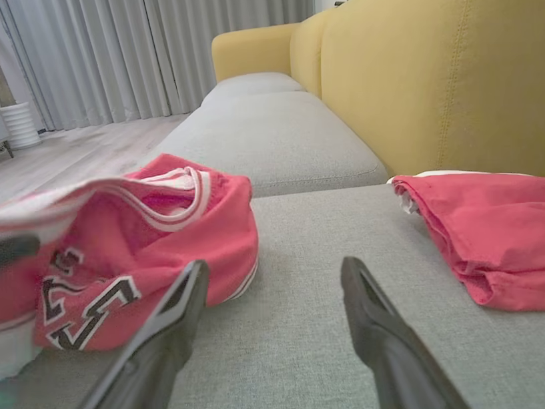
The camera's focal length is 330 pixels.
Prompt: How far does point [470, 239] lie from the point of view of this shot in cm? A rough figure will do. Say it as you would aloud.
Response: Twenty-five centimetres.

Prompt: Range to the yellow backrest seen at [477, 63] in cm? A rough figure will do. Say it as you would aloud.
Response: Fifty-two centimetres.

Prompt: Depth reading at point [202, 139] in cm? A rough figure will do. Say it as you would aloud.
Response: Eighty-four centimetres.

Prompt: Now determine: point [231, 229] or point [444, 26], which is farther from the camera?
Response: Point [444, 26].

Prompt: What's the distance to point [492, 101] from the camera position in cm? A rough figure will do. Say it as you would aloud.
Response: Fifty-three centimetres.

Prompt: Give the 3D distance separating point [444, 26] and the yellow backrest seen at [477, 63]. Give it in cm. A rough figure will do. Say it as you would aloud.
Response: Eight centimetres.

